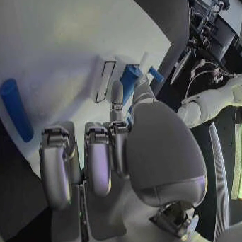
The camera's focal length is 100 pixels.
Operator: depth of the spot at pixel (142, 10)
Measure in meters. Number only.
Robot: 0.094
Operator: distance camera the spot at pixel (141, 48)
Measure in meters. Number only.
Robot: 0.155
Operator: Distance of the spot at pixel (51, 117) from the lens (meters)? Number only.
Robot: 0.102
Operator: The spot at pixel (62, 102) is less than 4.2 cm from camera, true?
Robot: No
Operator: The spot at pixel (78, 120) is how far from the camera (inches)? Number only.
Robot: 6.0
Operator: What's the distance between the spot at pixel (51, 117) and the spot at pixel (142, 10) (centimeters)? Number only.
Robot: 16.7
